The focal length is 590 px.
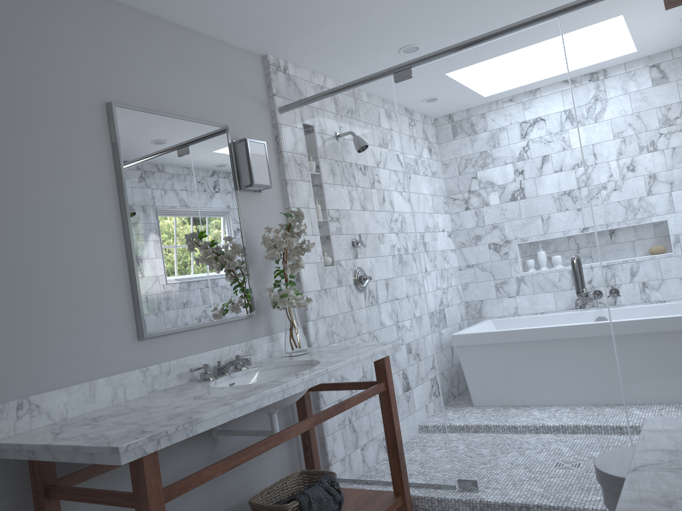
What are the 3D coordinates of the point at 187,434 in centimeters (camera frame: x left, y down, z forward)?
(45, 52, 171)

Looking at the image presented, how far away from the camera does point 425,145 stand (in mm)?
7677

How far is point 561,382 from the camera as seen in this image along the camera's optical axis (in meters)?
5.38

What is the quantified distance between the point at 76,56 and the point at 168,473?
1709 millimetres

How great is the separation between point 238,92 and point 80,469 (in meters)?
1.97

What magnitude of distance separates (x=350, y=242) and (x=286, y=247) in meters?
3.62

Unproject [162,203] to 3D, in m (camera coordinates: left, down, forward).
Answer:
(0.77, -0.23, 2.56)

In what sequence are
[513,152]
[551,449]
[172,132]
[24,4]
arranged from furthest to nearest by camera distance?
[513,152] > [551,449] > [172,132] > [24,4]

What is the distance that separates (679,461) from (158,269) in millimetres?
1984

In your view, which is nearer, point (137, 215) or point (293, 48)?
point (137, 215)

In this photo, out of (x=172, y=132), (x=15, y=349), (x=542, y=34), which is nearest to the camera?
(x=15, y=349)

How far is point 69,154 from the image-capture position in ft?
7.36

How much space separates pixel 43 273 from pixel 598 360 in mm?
4701

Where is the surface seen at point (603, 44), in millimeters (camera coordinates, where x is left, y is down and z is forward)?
(-3117, -2509, 7008)

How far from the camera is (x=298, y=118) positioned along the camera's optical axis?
731 centimetres

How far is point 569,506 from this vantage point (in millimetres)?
2533

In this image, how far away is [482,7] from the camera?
10.4 ft

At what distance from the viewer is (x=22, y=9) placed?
2.17 meters

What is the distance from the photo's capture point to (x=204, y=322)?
2.66 m

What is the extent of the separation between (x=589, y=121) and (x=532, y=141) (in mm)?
656

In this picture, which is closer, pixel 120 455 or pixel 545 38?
pixel 120 455

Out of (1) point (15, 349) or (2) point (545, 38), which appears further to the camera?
(2) point (545, 38)

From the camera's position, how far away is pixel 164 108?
2.68m
